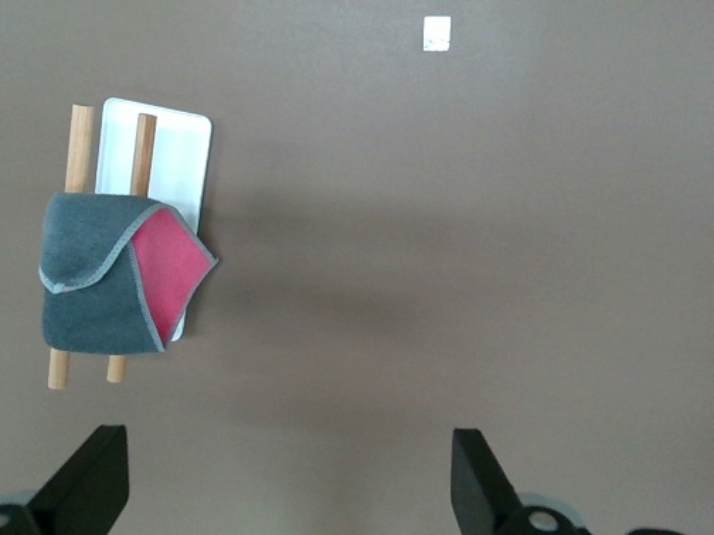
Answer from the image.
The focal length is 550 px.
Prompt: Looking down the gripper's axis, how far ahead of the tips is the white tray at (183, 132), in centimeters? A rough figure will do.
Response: 38 centimeters

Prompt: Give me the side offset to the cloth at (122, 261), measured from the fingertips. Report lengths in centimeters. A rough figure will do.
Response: 15 centimeters left

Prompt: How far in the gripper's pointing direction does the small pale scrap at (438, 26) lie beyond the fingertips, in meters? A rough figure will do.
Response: 0.37 meters

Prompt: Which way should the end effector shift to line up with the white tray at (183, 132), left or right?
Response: left

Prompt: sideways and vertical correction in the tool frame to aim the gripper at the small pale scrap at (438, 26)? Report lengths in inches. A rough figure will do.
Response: 4 inches right and 9 inches up

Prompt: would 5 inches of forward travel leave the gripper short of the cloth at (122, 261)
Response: yep

